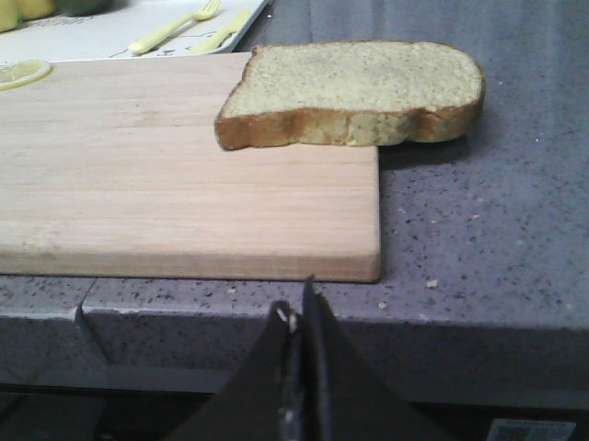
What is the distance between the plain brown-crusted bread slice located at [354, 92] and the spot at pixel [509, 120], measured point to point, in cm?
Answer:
The Euclidean distance from the plain brown-crusted bread slice located at [354, 92] to the spot at pixel [509, 120] measures 10 cm.
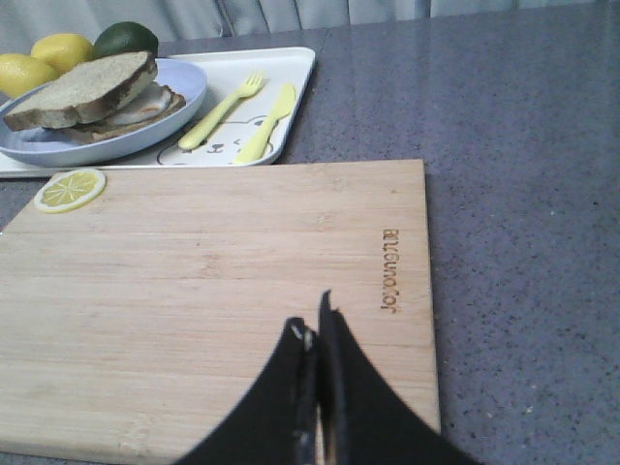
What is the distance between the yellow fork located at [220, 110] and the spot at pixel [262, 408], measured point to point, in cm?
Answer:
The Euclidean distance from the yellow fork located at [220, 110] to the spot at pixel [262, 408] measures 45 cm.
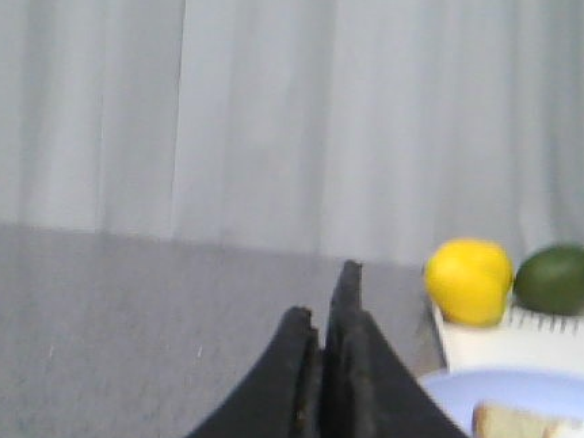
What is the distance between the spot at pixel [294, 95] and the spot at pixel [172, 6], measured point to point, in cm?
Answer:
The Euclidean distance from the spot at pixel [294, 95] to the spot at pixel [172, 6] measures 17 cm.
